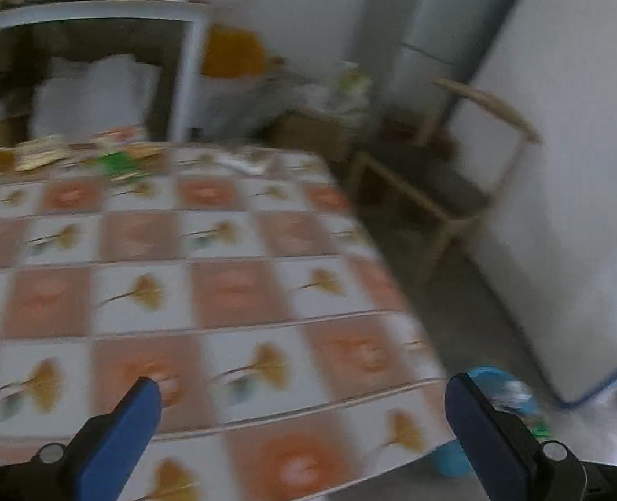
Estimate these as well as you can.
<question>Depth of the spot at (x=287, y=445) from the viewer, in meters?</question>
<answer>0.248 meters</answer>
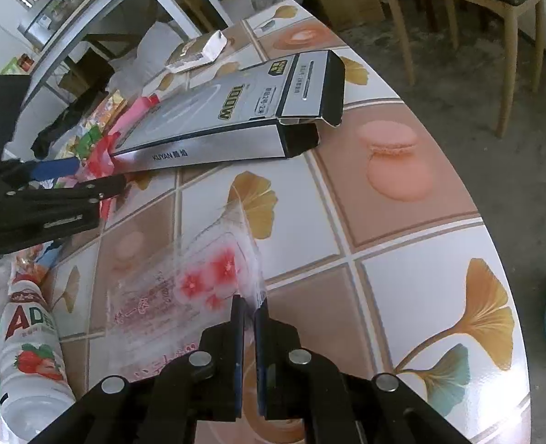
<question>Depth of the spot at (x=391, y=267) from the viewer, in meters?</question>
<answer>0.112 meters</answer>
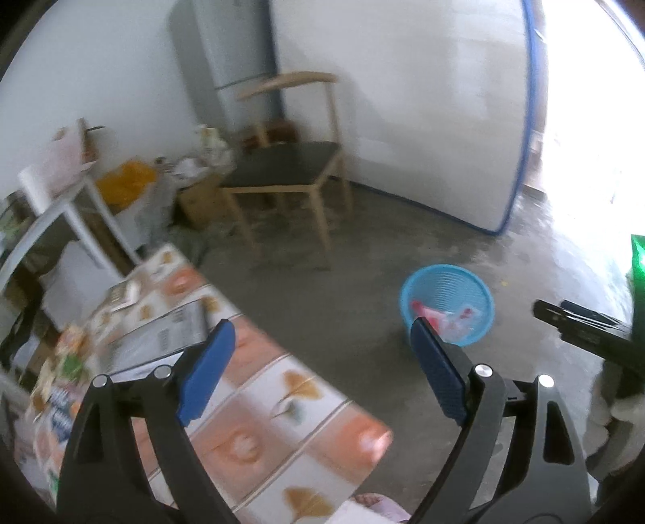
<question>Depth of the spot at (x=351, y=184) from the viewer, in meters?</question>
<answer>1.465 meters</answer>
